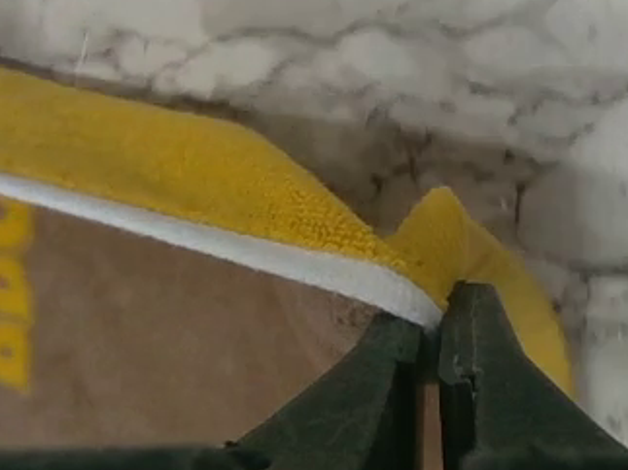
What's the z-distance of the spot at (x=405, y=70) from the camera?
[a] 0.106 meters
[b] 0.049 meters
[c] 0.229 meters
c
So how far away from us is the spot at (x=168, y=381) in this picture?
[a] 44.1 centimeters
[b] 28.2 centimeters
b
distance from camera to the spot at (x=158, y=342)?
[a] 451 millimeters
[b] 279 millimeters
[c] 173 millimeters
b
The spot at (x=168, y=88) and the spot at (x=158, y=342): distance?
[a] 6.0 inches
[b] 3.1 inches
b
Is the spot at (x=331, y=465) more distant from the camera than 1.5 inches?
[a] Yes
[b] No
a
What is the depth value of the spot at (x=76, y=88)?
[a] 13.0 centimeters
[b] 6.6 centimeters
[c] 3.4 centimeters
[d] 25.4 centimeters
d
